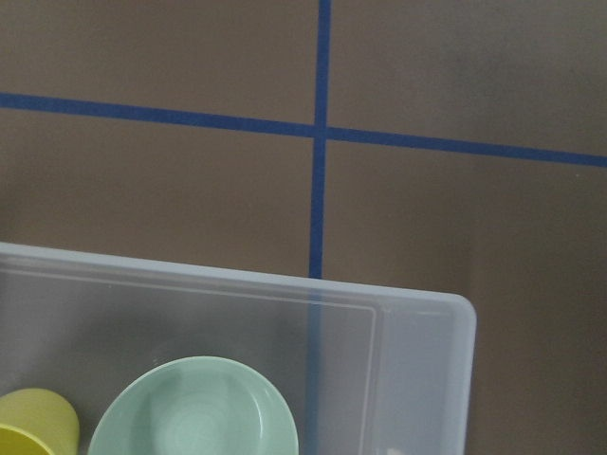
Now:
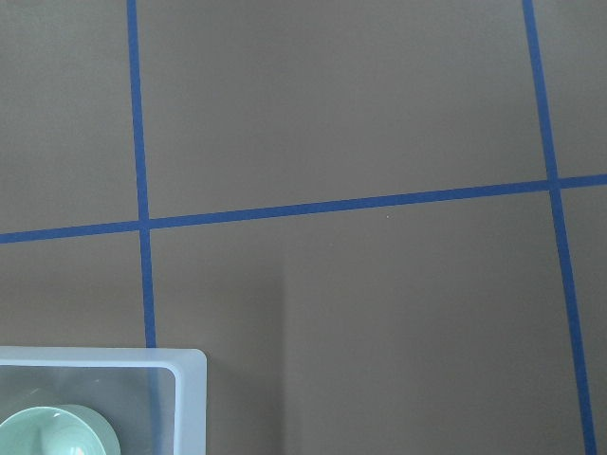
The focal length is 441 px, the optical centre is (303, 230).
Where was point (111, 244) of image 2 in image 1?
[275, 149]
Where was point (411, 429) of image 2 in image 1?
[582, 401]
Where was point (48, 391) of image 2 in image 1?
[166, 337]
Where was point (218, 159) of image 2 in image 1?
[413, 73]
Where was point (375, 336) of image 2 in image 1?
[557, 300]
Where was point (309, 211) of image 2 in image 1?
[504, 154]
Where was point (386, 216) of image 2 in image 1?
[575, 173]
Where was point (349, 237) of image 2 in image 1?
[540, 189]
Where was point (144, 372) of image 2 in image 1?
[304, 320]
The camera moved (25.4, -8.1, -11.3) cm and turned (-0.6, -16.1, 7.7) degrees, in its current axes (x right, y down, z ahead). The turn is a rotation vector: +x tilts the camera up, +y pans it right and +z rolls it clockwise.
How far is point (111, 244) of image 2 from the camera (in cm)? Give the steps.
Same point in image 1: (275, 149)
Lens distortion: small
Corrected for the turn = (275, 149) rotated by (0.6, 16.1, -7.7) degrees = (389, 139)
Shift in x = 389 - 111 = 278 px
Pixels from centre = 389 - 303 = 86 px
Depth = (focal length · move right - pixels from centre · move ahead) / shift = (441 · 25.4 - 86 · (-11.3)) / 278 = (11201.4 - (-971.8)) / 278 = 12173.2 / 278 = 43.8 cm
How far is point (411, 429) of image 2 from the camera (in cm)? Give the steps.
Same point in image 1: (582, 401)
Lens distortion: small
Corrected for the turn = (582, 401) rotated by (0.6, 16.1, -7.7) degrees = (827, 384)
Shift in x = 827 - 411 = 416 px
Pixels from centre = 827 - 303 = 524 px
Depth = (focal length · move right - pixels from centre · move ahead) / shift = (441 · 25.4 - 524 · (-11.3)) / 416 = (11201.4 - (-5921.2)) / 416 = 17122.6 / 416 = 41.2 cm
